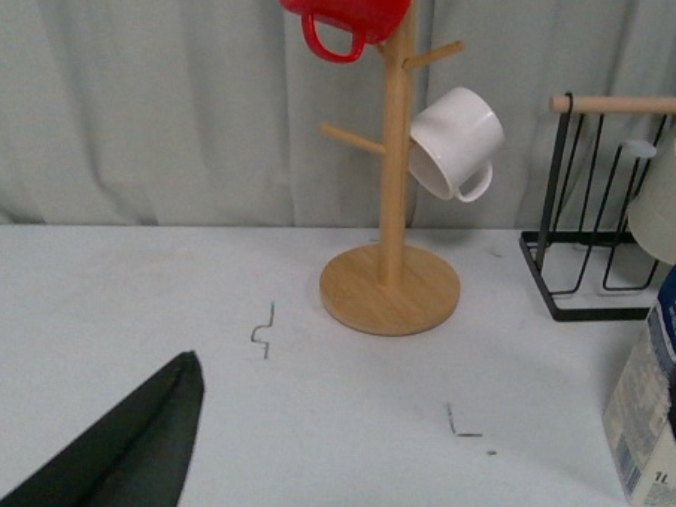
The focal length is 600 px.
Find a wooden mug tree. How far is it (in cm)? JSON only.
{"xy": [388, 287], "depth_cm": 52.6}
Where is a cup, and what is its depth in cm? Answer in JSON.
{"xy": [457, 133], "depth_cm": 46.8}
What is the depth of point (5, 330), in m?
0.49
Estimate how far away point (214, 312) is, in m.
0.52
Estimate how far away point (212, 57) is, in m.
0.51
